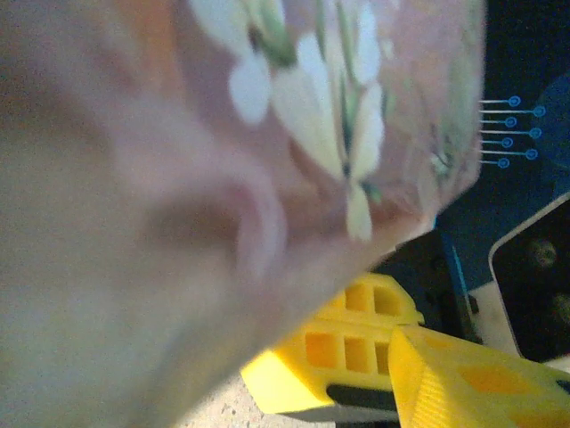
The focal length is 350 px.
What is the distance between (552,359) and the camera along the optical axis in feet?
0.326

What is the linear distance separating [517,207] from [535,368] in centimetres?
65.2

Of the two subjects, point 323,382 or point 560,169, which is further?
point 560,169

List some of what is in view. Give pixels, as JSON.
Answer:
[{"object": "box", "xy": [179, 178]}]

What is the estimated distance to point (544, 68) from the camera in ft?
1.935

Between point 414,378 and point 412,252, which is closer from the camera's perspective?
point 414,378

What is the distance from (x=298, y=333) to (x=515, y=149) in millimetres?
665

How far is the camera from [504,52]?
623 millimetres

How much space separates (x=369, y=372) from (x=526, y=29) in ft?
2.431

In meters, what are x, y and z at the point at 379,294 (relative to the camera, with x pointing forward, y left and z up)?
(0.124, -0.034, -0.029)

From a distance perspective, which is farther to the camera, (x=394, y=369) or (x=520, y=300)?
(x=520, y=300)

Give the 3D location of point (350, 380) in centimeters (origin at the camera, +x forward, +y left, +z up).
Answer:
(10.3, -2.0, -5.0)

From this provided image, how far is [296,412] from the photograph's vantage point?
0.109m

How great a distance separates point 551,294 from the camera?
0.331 ft

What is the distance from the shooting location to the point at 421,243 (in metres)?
0.150

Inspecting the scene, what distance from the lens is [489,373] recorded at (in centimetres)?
6.8

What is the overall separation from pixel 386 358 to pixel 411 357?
37 millimetres

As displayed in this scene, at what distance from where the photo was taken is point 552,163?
0.580 meters
